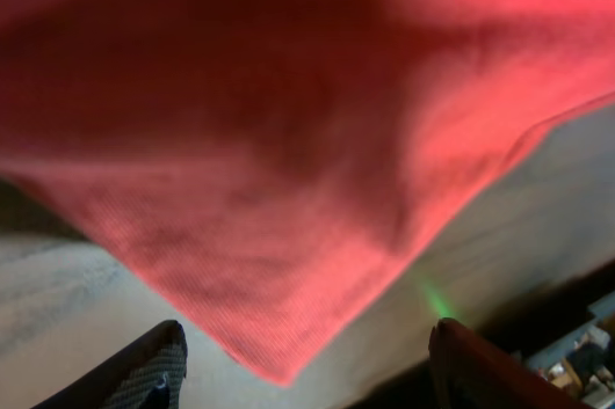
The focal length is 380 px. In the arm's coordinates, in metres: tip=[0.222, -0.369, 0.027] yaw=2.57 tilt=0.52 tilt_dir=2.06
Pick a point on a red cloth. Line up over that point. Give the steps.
Red cloth: pixel (283, 170)
Spot straight below the gripper: (254, 244)
Error right in the picture ~ 0.011 m
Error up in the picture ~ 0.026 m
Picture right, in the arm's axes = (cos(yaw), sin(yaw)) = (cos(2.57), sin(2.57)) = (-0.841, 0.541)
Picture up, in the arm's axes = (-sin(yaw), cos(yaw)) = (-0.541, -0.841)
Move = error right * picture right + error up * picture up = 0.011 * (-0.841, 0.541) + 0.026 * (-0.541, -0.841) = (-0.023, -0.016) m
Target = tip + move = (0.222, -0.369) + (-0.023, -0.016) = (0.199, -0.385) m
Distance to move = sqrt((-0.023)**2 + (-0.016)**2) = 0.028 m
Lined up to begin with (within 0.02 m)? 0.028 >= 0.02, so no
